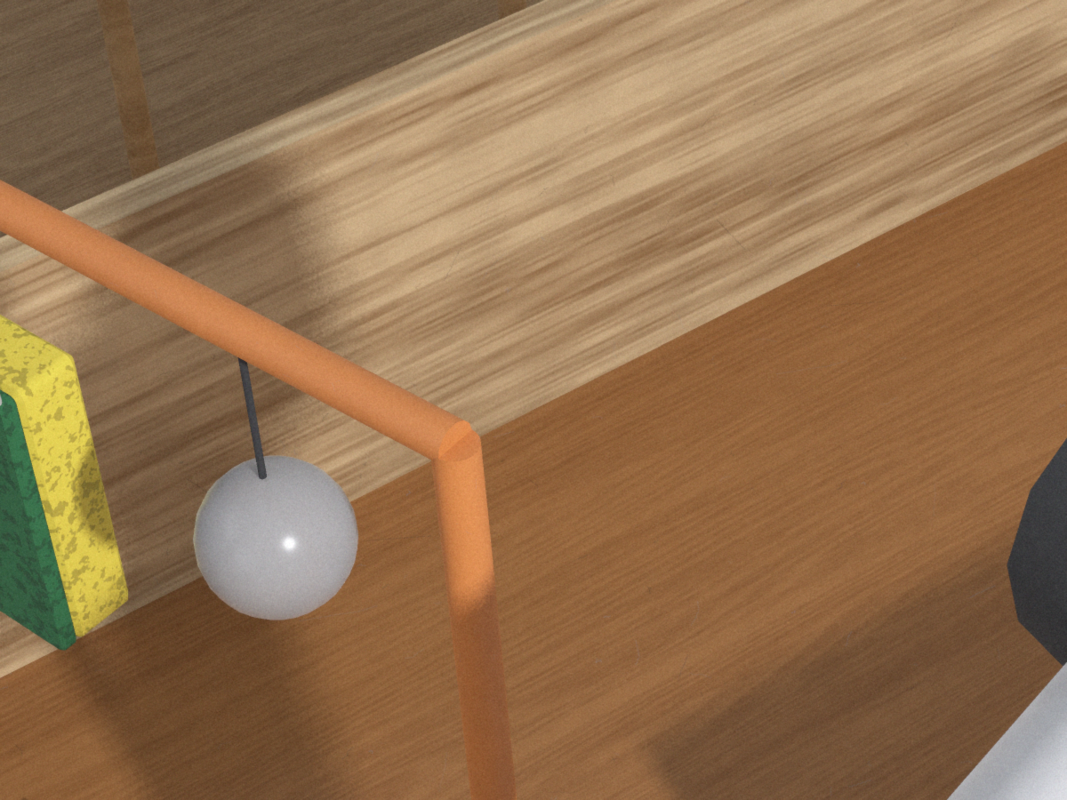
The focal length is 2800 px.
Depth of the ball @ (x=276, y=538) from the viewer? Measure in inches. 27.9 in
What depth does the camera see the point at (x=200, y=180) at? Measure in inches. 45.5 in
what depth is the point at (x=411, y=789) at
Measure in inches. 46.6 in
